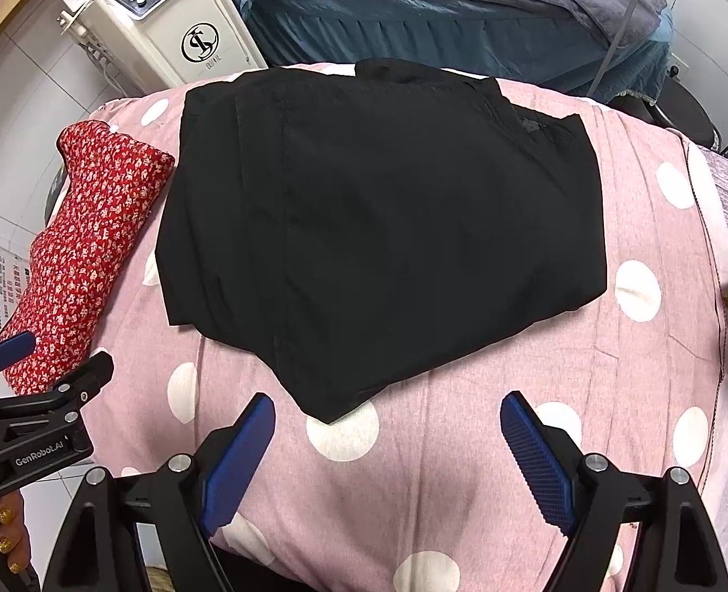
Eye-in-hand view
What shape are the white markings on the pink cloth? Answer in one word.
Round
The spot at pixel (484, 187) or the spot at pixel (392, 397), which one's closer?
spot at pixel (484, 187)
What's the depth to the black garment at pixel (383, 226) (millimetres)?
237
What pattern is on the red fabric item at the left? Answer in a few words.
Small light-coloured flowers
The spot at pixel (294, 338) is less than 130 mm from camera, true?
No
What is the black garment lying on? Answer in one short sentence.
It is lying on a pink cloth with white spots.
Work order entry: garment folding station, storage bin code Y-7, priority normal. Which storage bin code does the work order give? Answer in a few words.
Bin code Y-7
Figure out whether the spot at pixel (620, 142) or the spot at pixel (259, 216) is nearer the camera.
spot at pixel (259, 216)
